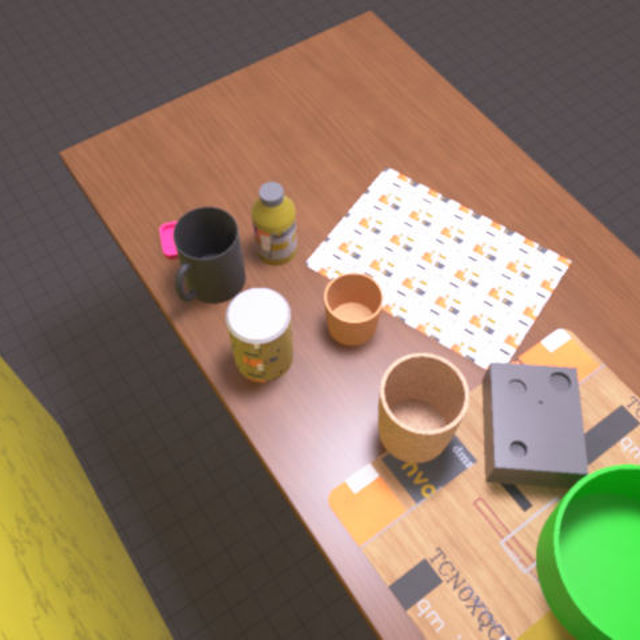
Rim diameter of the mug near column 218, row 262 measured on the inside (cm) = 8
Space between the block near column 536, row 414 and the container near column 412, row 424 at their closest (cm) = 4
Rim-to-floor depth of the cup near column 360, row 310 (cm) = 6
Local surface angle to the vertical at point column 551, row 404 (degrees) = 90
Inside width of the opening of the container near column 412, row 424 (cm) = 9
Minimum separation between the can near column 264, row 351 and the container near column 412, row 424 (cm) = 12
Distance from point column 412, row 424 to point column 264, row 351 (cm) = 20
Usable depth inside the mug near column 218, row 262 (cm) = 10
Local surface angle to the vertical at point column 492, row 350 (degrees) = 90
